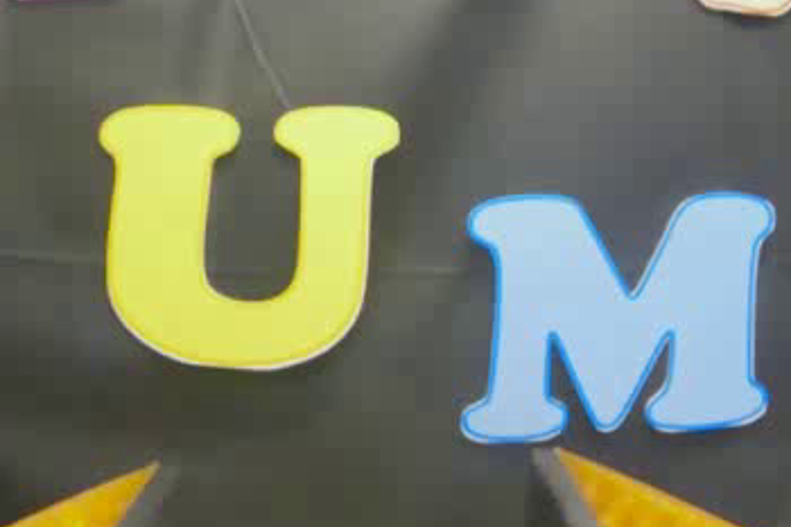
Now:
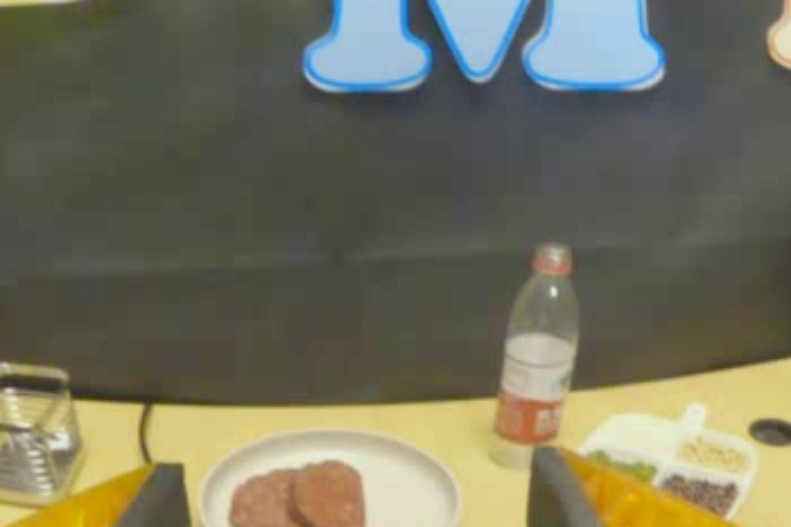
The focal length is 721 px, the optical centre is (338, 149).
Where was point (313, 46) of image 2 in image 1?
[469, 408]
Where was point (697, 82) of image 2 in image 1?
out of view
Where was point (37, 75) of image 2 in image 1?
[238, 415]
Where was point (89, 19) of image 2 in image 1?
[283, 374]
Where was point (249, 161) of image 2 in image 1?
[413, 491]
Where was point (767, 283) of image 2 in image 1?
out of view
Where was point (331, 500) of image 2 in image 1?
out of view
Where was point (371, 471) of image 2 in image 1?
out of view
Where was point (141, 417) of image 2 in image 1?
out of view
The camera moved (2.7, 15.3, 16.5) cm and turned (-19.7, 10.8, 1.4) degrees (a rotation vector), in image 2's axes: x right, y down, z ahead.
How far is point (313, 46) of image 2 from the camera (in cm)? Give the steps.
Match in image 1: (469, 408)
Lens distortion: too large to triangulate
Depth by eye ≈ 66.4 cm
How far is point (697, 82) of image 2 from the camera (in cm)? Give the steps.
Match in image 1: out of view, so can't triangulate
Depth by eye ≈ 69.2 cm
